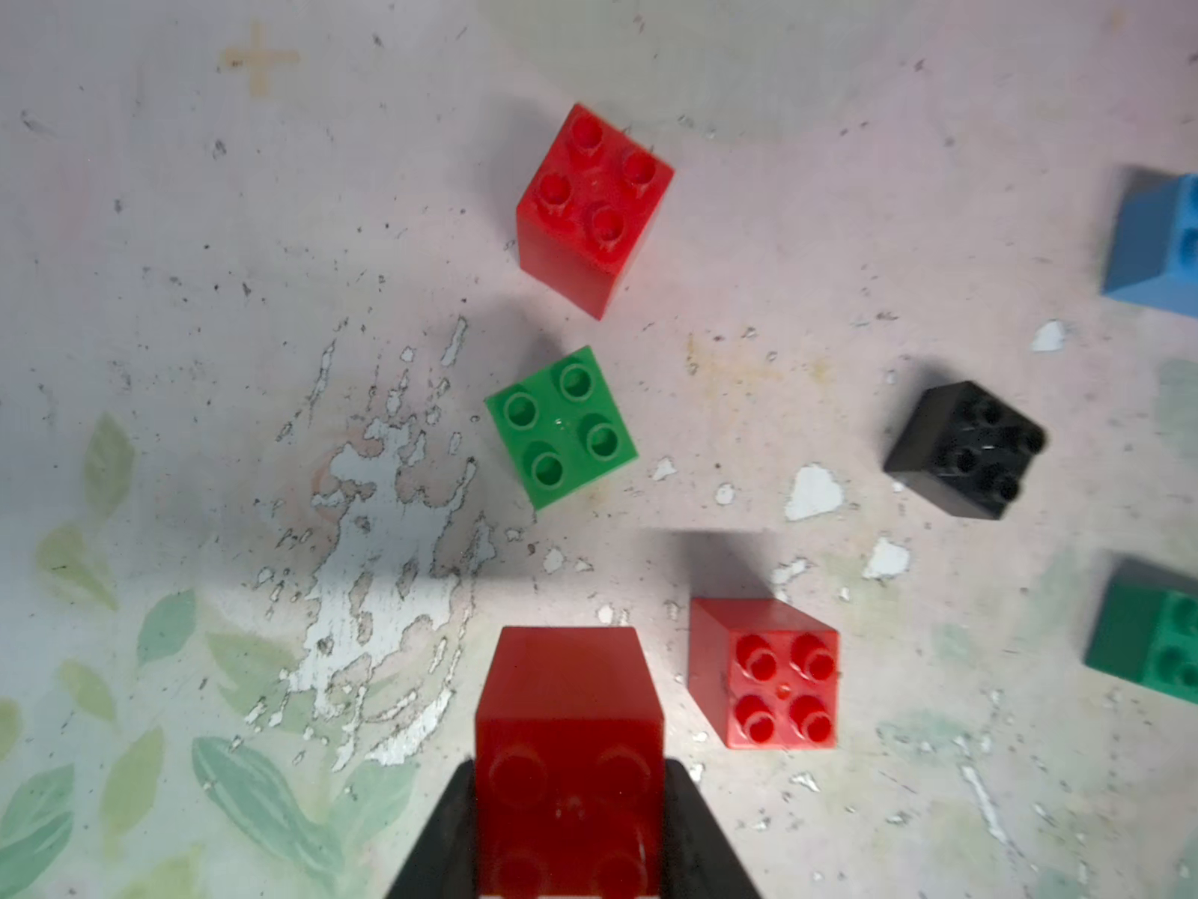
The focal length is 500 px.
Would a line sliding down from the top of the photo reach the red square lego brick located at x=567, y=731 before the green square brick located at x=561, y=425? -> no
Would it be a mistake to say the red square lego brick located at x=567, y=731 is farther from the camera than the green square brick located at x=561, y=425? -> yes
